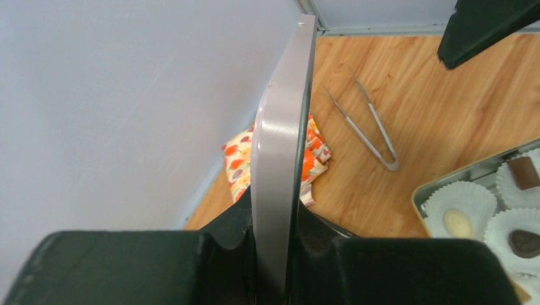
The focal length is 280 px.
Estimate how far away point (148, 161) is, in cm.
56.2
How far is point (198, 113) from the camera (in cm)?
60.9
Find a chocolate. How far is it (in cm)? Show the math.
Position in the image: (523, 239)
Edges: (524, 230), (524, 257)
Size in the image = 257 − 230 = 27 px
Real size ≈ 2.8 cm
Distance from the camera = focal length × real size ÷ size in the image = 280 × 2.8 ÷ 27 = 29.0 cm
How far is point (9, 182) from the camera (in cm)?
42.5
